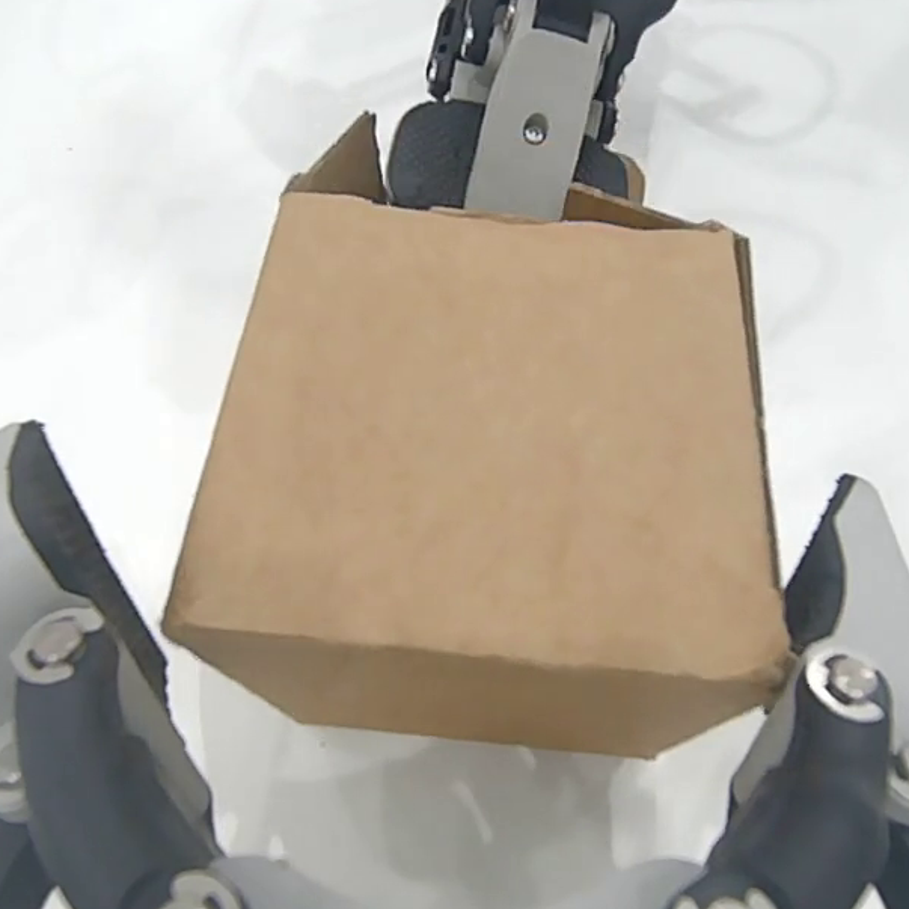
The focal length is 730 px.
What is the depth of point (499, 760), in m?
0.159
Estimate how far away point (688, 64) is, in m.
0.277
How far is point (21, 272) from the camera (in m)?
0.226
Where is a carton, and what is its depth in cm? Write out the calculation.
Pixel: (478, 484)
Edge pixels: (213, 435), (768, 493)
Span in pixels = √((768 − 213)² + (493 − 435)²) = 558 px
Actual span ≈ 8.1 cm
Distance from the camera = focal length × actual span / span in pixels = 730 × 8.1 / 558 = 10.6 cm
